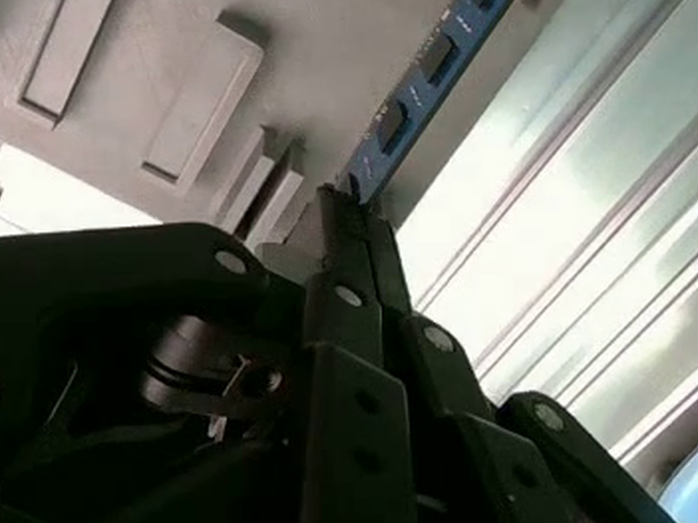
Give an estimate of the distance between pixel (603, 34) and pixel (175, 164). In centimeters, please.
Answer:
14.3
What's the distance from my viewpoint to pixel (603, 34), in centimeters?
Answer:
26.1
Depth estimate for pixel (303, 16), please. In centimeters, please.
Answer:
24.7
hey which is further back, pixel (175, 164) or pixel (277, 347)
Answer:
pixel (175, 164)
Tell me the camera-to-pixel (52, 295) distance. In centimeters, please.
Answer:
8.6
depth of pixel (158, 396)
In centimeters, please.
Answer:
10.5
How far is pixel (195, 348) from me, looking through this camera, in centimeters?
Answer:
10.6
